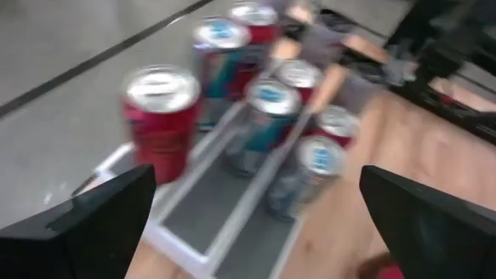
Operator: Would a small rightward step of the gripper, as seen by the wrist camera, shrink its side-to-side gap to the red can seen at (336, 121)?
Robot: Yes.
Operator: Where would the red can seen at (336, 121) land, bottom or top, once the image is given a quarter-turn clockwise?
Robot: Bottom.
